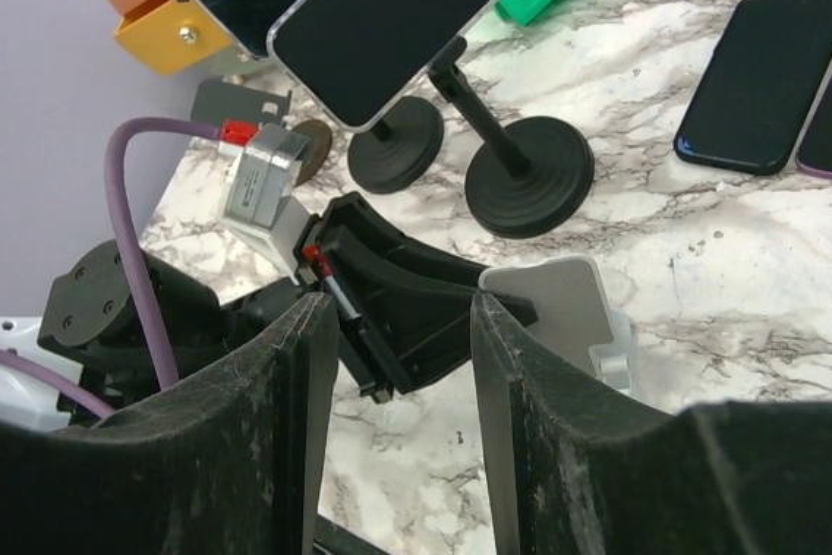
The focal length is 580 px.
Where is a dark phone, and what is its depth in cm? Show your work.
Location: (756, 94)
Edge pixels: (714, 54), (813, 98)
Span in the image = √((813 − 714)² + (98 − 54)²) = 108 px
Real span ≈ 7.8 cm
Distance = focal length × real span / span in the image = 580 × 7.8 / 108 = 41.9 cm
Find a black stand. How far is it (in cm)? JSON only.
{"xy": [391, 154], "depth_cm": 57.2}
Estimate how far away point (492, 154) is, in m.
0.504
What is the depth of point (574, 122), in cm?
49.2
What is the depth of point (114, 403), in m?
0.323
